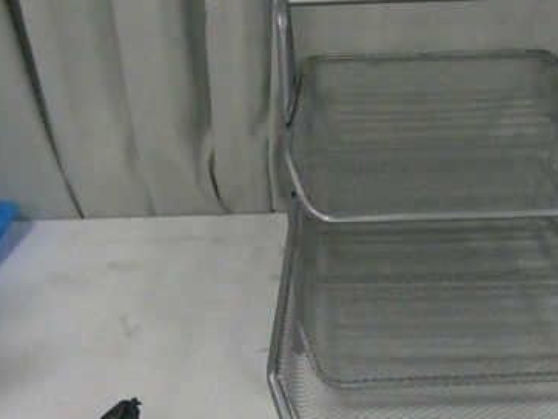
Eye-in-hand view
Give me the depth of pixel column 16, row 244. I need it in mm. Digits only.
745
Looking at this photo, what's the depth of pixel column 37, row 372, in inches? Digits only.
20.9
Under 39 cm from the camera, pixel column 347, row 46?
no
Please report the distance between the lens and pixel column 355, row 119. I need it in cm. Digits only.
73.8
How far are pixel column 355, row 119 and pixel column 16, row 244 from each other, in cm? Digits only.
42.9
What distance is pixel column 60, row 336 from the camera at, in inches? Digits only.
22.7
